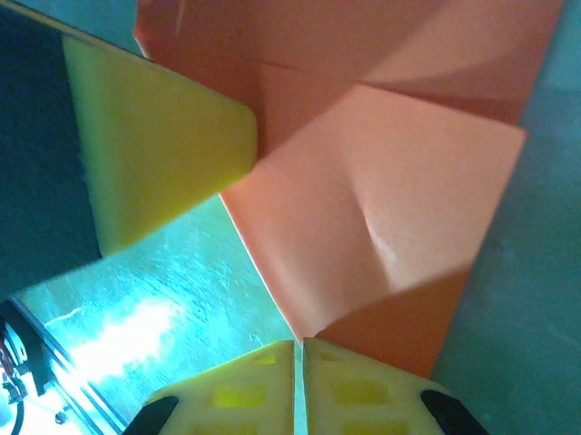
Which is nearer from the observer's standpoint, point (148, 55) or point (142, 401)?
point (148, 55)

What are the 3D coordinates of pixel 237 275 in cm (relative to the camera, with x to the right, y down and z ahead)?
(-1.6, 1.7, 10.4)

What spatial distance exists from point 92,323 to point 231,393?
155 mm

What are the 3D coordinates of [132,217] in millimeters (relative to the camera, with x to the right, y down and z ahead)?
(-28, 0, 60)

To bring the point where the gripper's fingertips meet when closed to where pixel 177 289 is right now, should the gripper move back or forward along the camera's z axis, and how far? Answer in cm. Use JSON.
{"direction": "forward", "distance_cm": 3.4}

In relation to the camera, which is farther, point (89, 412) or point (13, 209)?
point (89, 412)

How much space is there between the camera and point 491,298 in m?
0.063

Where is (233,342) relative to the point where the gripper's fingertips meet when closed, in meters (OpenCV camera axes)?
(-0.021, 0.004, 0.022)

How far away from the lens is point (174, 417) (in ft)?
0.192

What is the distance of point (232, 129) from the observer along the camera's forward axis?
7.5 centimetres

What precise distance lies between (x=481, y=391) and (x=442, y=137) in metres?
0.050

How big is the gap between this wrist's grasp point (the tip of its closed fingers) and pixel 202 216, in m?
0.049

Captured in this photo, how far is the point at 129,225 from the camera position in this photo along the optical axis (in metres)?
0.060

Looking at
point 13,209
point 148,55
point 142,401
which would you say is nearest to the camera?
point 13,209

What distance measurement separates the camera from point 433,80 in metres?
0.058

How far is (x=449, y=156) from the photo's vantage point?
6.0 cm

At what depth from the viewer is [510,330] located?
2.45 inches

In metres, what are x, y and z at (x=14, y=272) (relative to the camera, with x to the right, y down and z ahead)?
(-0.045, 0.009, 0.056)

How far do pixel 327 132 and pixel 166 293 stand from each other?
9.3 centimetres

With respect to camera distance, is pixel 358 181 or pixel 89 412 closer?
pixel 358 181

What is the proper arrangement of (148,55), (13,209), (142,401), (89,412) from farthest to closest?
1. (89,412)
2. (142,401)
3. (148,55)
4. (13,209)

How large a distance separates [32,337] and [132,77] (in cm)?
30.6

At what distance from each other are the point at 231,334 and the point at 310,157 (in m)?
0.067

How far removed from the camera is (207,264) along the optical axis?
0.365 ft

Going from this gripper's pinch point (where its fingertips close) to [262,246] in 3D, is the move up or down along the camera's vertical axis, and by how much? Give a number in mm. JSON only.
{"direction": "up", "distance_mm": 29}

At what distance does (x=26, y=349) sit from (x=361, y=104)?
1.066ft

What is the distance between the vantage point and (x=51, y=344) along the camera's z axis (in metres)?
0.258
